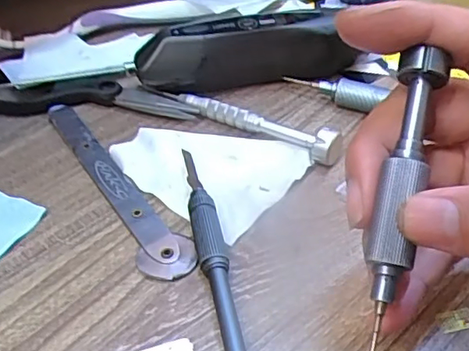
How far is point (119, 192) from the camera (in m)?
0.290
